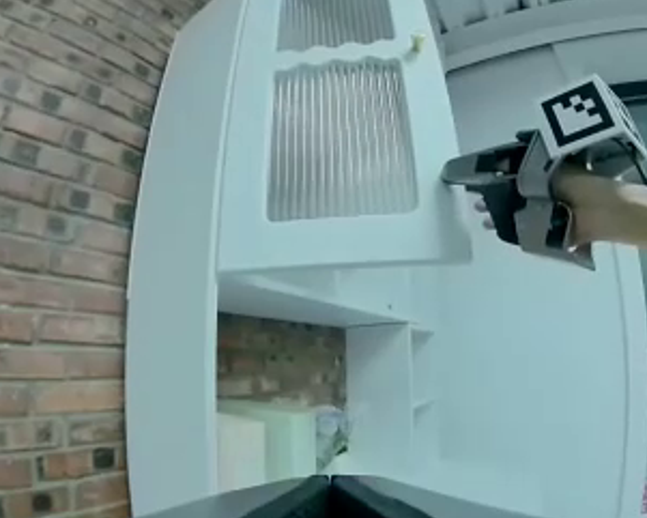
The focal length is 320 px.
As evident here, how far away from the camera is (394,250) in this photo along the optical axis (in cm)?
33.7

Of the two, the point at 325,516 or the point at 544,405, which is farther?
the point at 544,405

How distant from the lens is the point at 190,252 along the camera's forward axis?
41.4 cm

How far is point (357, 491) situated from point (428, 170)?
13.65 inches

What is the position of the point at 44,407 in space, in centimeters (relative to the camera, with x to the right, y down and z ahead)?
(-45.7, 22.1, 39.4)

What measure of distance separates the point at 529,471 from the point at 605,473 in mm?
321

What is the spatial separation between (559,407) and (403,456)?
0.75m

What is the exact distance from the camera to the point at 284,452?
1.338 feet

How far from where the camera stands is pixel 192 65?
572mm

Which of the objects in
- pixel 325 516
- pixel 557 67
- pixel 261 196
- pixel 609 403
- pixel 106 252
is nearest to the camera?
pixel 325 516

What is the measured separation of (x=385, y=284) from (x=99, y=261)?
76.4 cm

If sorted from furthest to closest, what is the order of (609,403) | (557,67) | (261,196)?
1. (557,67)
2. (609,403)
3. (261,196)

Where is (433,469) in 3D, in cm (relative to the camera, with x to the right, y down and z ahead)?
(48.6, 90.7, 118.7)

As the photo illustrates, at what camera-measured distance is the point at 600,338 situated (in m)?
1.04

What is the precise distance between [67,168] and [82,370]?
0.37 metres

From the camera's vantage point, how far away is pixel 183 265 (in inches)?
16.42

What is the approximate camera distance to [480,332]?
1.29 meters

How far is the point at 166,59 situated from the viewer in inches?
29.10

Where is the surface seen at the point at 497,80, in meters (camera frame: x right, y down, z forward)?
(0.921, -0.992, 1.575)

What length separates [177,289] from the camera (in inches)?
16.35

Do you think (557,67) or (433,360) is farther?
(557,67)

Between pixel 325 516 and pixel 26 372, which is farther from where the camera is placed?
pixel 26 372

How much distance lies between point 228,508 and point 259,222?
0.33 m
